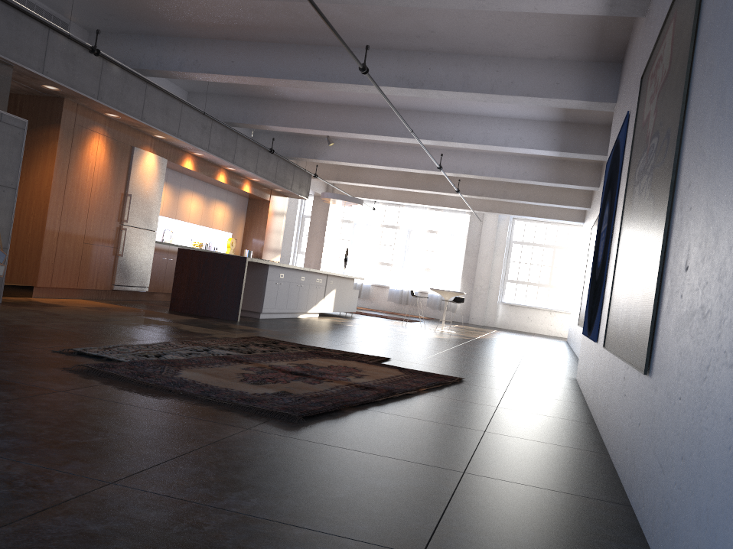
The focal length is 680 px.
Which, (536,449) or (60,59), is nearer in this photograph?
(536,449)

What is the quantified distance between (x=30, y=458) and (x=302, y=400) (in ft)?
6.27

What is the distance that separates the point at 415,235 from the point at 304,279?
1107 cm

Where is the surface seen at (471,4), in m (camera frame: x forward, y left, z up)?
(6.18, -0.96, 2.46)

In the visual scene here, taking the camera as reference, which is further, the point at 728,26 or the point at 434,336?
the point at 434,336

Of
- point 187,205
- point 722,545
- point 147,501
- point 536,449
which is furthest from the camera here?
point 187,205

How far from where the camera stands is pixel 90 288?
10266mm

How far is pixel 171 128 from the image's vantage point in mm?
10876

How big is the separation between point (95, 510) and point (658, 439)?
2.01m

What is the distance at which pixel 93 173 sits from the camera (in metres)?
10.0

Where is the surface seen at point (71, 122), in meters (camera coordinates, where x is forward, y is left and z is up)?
(9.43, 4.03, 2.07)

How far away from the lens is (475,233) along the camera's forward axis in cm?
2293

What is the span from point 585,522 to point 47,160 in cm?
875

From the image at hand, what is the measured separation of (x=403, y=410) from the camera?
4538mm

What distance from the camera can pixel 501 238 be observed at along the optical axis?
22.7 metres

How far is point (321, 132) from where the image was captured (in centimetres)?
1256

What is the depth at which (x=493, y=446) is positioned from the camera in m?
3.79

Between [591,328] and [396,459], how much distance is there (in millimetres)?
4227

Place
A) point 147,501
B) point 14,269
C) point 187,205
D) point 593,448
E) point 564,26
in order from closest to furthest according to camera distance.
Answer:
point 147,501
point 593,448
point 564,26
point 14,269
point 187,205

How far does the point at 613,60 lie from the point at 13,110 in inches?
313

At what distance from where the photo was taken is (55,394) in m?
3.62

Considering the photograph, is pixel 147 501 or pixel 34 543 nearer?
pixel 34 543

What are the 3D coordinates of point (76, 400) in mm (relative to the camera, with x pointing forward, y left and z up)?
(3555, 1502, -652)
